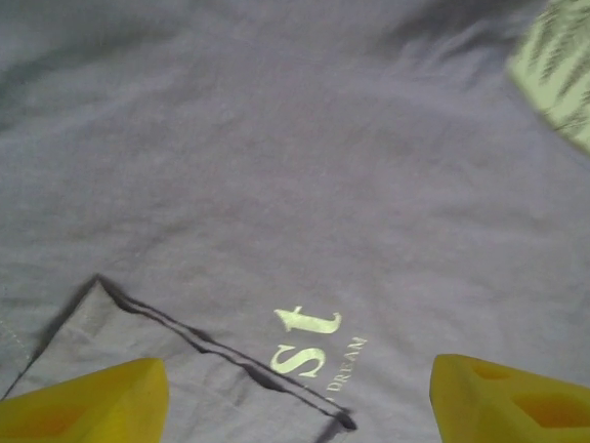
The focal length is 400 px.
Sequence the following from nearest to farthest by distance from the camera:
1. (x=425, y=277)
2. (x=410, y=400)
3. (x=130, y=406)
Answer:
(x=130, y=406), (x=425, y=277), (x=410, y=400)

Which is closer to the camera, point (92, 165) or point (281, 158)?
point (92, 165)

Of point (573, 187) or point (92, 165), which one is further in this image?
point (573, 187)

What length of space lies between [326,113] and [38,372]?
0.180 metres

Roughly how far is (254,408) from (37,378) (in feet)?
0.382

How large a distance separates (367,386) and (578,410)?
210 millimetres

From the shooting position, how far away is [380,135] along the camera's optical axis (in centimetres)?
20.0

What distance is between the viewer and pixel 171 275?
0.619 feet

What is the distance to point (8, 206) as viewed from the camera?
6.15 inches

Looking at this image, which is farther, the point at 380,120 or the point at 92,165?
the point at 380,120

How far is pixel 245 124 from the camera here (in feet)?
0.577

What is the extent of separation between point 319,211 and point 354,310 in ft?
0.226

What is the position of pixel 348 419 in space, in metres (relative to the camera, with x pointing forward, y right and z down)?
(0.264, 0.036, 0.133)

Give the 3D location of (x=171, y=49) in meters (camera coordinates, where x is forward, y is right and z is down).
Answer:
(0.156, -0.048, -0.067)

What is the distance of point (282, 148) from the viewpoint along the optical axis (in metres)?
0.185

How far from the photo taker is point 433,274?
24.6cm

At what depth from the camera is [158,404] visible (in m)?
0.087

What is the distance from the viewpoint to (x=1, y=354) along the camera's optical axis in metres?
0.175

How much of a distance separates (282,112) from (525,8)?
13.8cm

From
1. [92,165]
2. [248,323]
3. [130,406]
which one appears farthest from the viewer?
[248,323]

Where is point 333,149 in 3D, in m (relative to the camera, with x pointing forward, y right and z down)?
(0.194, 0.019, -0.035)

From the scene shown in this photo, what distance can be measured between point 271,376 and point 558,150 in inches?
8.72

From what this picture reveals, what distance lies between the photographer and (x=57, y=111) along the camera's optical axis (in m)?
0.151
